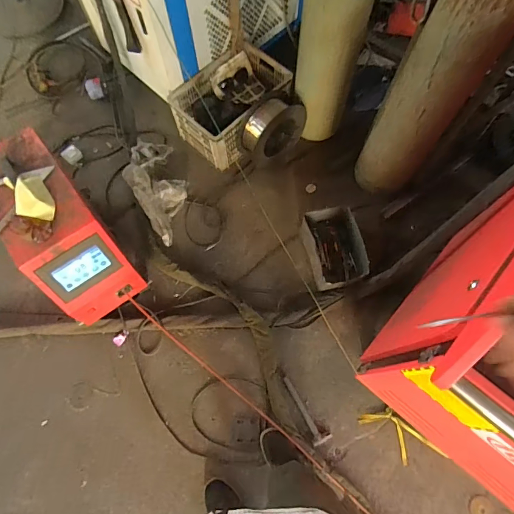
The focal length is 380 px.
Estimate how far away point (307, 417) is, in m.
1.283
